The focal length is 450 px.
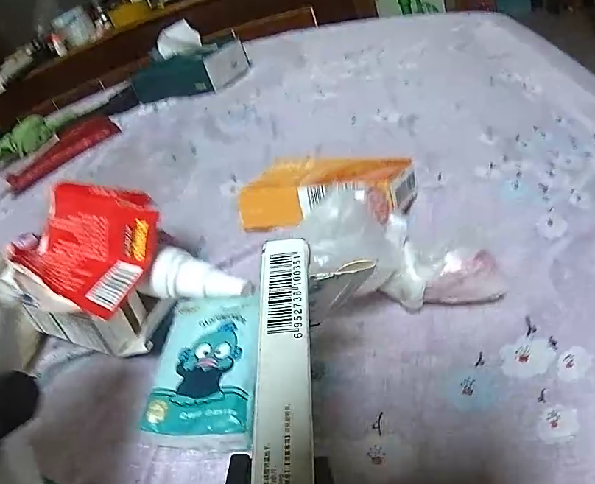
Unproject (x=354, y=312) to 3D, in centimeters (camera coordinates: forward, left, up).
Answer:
(22.1, -2.8, -3.4)

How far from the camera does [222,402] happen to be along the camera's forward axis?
17.4 centimetres

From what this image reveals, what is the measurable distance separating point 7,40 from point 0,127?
13.35 inches

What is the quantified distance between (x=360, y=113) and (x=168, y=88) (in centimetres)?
30.8

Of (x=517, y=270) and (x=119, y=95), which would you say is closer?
(x=517, y=270)

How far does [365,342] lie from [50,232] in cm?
19.2

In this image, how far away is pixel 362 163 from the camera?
27.7cm

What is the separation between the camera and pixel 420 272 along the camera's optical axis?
0.20m

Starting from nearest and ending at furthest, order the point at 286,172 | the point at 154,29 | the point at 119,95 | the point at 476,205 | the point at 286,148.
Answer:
1. the point at 476,205
2. the point at 286,172
3. the point at 286,148
4. the point at 119,95
5. the point at 154,29

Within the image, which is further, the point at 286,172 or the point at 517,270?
the point at 286,172

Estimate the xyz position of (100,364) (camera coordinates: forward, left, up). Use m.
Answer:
(0.239, 0.115, -0.067)

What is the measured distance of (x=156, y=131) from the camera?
0.51m

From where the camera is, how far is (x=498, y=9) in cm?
342.3

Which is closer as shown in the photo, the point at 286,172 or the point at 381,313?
the point at 381,313

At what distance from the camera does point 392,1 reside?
1.15 m

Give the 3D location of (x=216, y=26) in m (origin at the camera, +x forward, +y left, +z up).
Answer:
(1.062, 0.194, 0.567)

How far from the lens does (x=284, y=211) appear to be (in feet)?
0.91

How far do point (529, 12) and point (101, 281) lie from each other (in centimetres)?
444.8

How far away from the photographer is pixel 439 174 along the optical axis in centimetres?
29.6

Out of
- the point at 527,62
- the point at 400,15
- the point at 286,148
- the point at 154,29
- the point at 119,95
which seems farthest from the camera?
the point at 400,15

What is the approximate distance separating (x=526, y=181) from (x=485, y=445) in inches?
7.37

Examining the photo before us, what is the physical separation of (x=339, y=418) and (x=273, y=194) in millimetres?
147

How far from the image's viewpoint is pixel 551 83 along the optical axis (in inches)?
15.33
